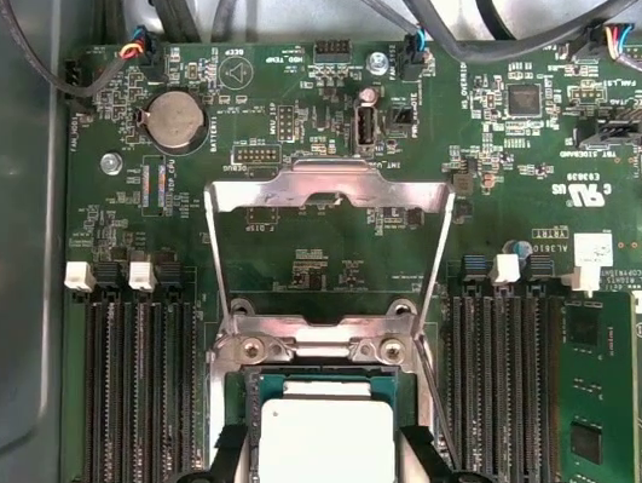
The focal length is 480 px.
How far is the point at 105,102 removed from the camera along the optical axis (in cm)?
16.9

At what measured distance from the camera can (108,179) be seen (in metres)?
0.167

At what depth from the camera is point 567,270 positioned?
0.169m

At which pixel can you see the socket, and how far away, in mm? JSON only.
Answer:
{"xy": [310, 346], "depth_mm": 157}

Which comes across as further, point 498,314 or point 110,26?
point 110,26

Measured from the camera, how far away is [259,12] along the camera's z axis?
190mm

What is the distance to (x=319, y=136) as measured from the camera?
0.171 metres

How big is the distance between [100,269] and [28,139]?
4.8cm

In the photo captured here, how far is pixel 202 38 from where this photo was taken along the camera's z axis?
18.9 cm

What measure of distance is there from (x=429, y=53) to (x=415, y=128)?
2.8 cm

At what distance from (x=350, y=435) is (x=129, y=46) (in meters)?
0.140

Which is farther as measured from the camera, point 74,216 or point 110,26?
point 110,26

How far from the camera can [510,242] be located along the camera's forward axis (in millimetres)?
167

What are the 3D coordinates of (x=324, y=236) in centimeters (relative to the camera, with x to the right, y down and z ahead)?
(0.1, -0.2, 16.7)

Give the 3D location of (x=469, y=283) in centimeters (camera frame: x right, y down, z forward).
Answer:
(4.8, 1.4, 15.7)

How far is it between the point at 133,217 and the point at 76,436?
7.8 centimetres

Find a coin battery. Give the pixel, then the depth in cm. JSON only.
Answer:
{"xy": [172, 120], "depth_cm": 16.4}

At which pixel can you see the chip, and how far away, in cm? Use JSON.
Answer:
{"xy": [323, 464], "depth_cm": 14.9}

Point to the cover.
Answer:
(330, 191)

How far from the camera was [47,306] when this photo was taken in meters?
0.156
